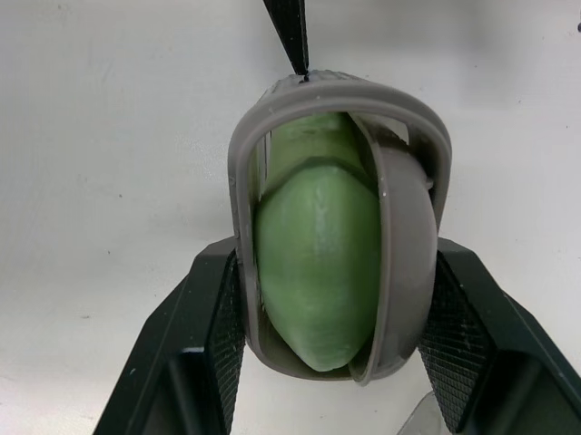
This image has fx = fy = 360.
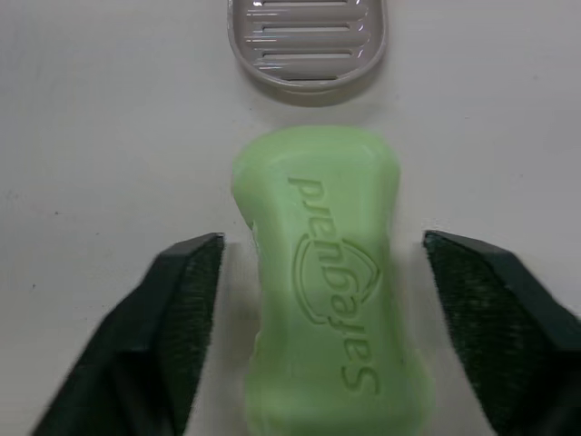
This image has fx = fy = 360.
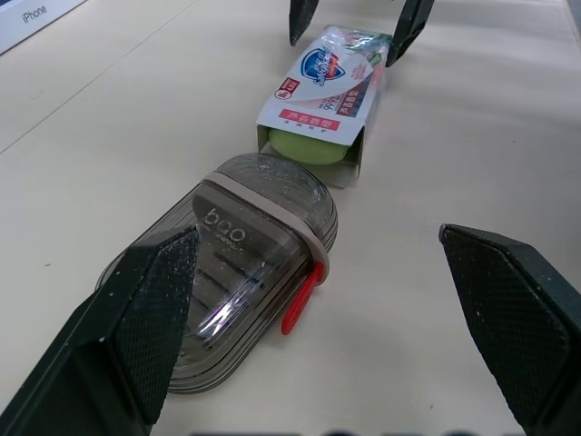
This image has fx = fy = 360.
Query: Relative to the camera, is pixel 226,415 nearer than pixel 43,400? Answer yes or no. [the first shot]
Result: Yes
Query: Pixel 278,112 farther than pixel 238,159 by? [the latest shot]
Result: Approx. 3.3 centimetres
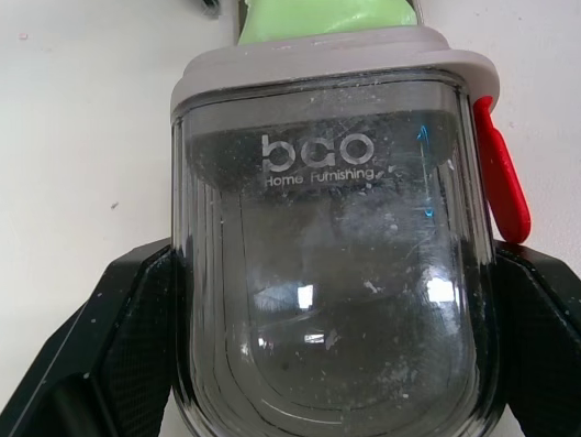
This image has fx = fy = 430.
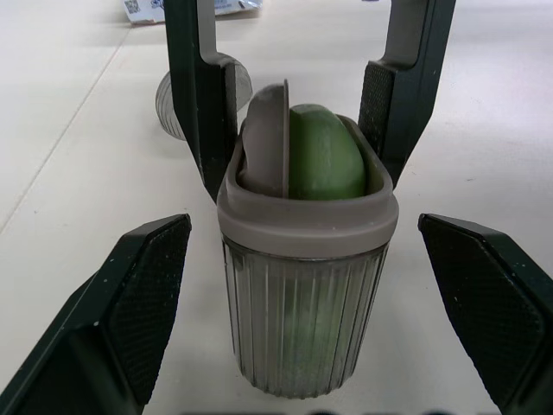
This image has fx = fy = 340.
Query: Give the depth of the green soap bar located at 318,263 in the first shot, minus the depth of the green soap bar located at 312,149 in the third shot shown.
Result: -13.6 centimetres
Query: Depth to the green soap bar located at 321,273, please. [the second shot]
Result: Approx. 8.7 centimetres
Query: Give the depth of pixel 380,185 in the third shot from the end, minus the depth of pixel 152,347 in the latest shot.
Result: 14.2 centimetres
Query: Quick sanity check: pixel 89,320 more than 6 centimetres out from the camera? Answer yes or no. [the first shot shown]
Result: Yes
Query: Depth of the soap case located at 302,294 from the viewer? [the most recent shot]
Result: Approx. 8.0 centimetres
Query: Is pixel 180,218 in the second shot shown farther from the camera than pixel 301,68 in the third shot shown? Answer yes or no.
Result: No
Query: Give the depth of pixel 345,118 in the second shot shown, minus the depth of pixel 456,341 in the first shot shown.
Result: 5.9 centimetres
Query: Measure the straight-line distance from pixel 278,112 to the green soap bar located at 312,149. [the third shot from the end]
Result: Approx. 3.2 centimetres
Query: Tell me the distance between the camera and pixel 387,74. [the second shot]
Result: Approx. 12.9 centimetres
